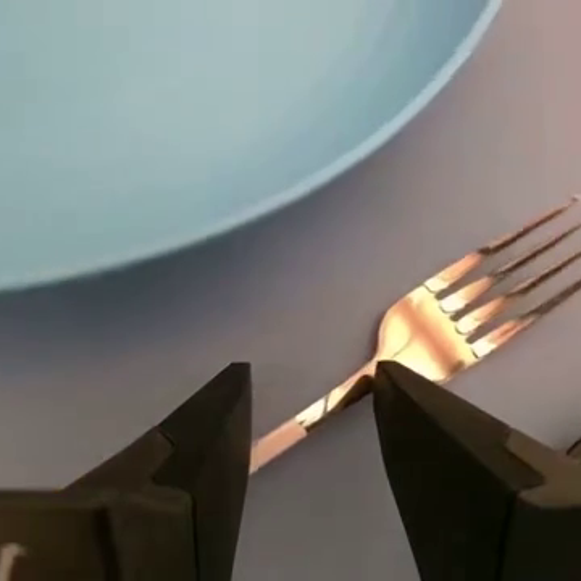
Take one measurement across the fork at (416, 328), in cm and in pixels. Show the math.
Real size ≈ 2.0 cm
Edge pixels: (398, 301), (450, 378)
Size in the image = √((450 - 398)² + (378 - 301)²) = 93 px
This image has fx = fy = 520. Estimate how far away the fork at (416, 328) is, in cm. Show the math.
Distance from the camera = focal length × real size / size in the image = 520 × 2.0 / 93 = 11.2 cm
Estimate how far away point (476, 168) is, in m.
0.13
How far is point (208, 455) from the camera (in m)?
0.07
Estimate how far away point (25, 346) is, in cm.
10.8
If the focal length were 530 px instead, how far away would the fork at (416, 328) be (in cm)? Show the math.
Distance from the camera = focal length × real size / size in the image = 530 × 2.0 / 93 = 11.4 cm
